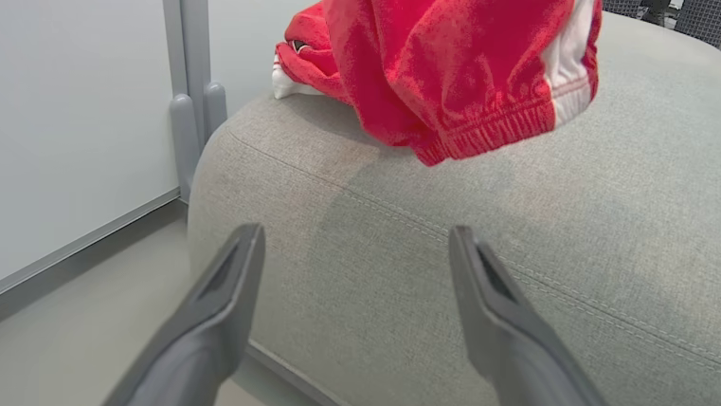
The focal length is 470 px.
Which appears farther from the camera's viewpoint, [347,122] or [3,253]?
[3,253]

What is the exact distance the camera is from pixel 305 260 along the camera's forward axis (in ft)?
1.29

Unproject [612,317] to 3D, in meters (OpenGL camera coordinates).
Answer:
(0.170, -0.077, -0.310)

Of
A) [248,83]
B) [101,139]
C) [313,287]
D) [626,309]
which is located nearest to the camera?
[626,309]

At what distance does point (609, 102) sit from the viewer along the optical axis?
1.690ft

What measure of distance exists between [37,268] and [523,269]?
610 mm

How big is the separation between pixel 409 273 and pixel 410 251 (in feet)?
0.06

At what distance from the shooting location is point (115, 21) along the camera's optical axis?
0.56 meters

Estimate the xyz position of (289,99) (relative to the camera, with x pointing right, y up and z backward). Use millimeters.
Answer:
(-71, 106, -467)

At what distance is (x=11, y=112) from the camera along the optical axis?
49.3cm

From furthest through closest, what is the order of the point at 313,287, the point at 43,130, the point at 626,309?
the point at 43,130, the point at 313,287, the point at 626,309

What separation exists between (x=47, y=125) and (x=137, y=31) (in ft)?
0.55

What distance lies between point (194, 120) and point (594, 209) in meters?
0.58

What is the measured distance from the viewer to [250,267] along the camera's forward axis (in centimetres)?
9.1

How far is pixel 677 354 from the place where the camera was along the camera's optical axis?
0.30m

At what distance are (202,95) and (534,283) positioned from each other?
1.953ft

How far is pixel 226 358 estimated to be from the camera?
0.263 ft

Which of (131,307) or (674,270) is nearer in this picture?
(674,270)

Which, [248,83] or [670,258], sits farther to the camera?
[248,83]

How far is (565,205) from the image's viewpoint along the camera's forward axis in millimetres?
360

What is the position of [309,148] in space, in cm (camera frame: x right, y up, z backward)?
(-4.4, 4.9, -41.0)

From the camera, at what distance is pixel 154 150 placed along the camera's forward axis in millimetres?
693

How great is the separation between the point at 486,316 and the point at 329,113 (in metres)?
0.38
